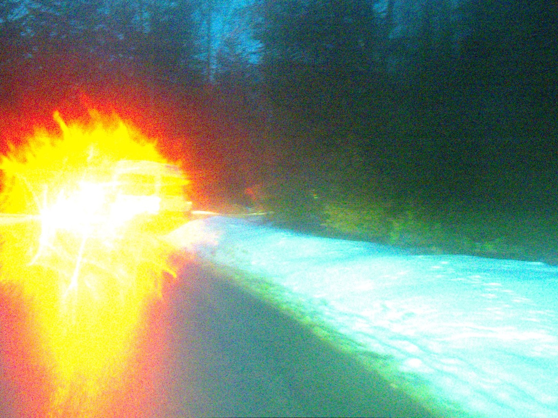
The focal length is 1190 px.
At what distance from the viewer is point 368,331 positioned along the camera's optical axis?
41.5 ft

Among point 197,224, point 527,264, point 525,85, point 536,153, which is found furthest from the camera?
point 197,224

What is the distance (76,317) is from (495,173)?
29.1 feet

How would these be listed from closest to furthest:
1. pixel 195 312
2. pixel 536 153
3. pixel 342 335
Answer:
pixel 342 335 → pixel 195 312 → pixel 536 153

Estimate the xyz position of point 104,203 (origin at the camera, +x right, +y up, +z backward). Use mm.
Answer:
(-3789, 119, -25949)

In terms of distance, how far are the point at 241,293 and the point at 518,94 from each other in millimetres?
7131

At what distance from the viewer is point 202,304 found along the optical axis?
15459 millimetres

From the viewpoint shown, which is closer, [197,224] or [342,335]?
[342,335]

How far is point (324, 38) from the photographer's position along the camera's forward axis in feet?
109

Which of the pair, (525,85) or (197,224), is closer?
(525,85)

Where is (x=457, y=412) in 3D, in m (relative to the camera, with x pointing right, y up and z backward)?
(1.20, -1.36, -8.03)

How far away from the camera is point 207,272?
21562 mm

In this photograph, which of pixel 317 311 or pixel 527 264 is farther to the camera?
pixel 527 264

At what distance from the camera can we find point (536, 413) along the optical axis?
788 centimetres

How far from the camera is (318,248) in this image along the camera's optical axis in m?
21.4

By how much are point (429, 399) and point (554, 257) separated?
10308 millimetres

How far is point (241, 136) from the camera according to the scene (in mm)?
74765

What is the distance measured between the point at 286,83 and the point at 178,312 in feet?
63.7

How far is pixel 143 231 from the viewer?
26.1 meters

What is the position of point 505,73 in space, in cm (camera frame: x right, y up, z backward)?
(391, 233, -2058)

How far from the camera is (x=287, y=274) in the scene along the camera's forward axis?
19.1 metres

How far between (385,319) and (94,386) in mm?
4698

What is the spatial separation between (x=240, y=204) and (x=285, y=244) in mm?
48204
